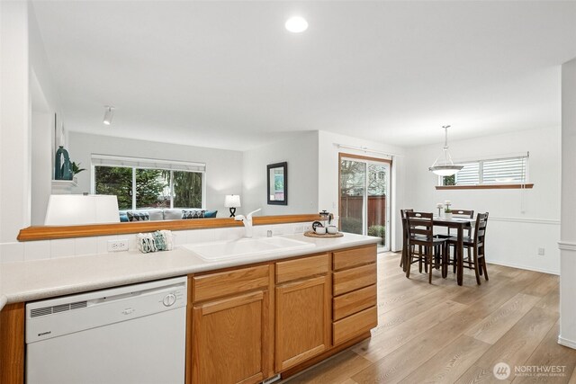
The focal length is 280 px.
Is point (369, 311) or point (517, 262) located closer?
point (369, 311)

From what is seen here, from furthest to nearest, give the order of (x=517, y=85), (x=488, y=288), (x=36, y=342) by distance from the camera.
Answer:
(x=488, y=288) > (x=517, y=85) > (x=36, y=342)

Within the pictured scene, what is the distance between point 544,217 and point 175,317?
531 centimetres

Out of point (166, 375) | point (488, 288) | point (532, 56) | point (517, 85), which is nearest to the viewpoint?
point (166, 375)

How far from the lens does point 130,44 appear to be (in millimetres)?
1972

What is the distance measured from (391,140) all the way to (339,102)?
2495 mm

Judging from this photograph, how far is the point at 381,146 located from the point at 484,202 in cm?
204

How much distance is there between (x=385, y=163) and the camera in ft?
18.6

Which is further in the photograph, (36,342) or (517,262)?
(517,262)

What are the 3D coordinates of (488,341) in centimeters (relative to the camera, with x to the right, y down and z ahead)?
(166, 124, 229)

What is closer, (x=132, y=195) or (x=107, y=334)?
(x=107, y=334)

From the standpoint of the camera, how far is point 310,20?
5.50ft

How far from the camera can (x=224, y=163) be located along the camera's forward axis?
639cm

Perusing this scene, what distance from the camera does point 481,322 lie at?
2.62 meters

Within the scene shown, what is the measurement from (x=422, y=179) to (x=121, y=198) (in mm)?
5997

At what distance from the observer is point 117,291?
1.21 metres

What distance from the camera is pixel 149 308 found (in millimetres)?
1290

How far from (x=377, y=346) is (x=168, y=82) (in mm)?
2978

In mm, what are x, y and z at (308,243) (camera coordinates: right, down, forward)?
(150, 379, 2035)

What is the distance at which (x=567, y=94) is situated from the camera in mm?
2221

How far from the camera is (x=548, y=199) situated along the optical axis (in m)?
4.18

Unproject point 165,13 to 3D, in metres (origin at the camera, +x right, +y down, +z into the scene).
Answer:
(-0.73, -1.05, 1.63)

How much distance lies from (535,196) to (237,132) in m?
4.86
